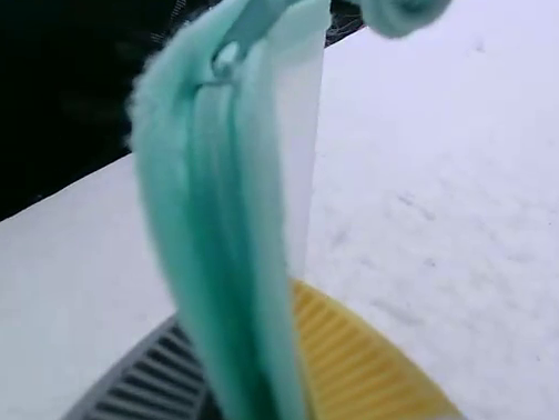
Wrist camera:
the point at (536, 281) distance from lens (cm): 30.3
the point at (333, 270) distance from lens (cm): 35.1
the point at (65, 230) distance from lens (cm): 45.6
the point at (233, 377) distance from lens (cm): 9.1
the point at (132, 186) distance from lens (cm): 48.5
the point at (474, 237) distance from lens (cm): 34.3
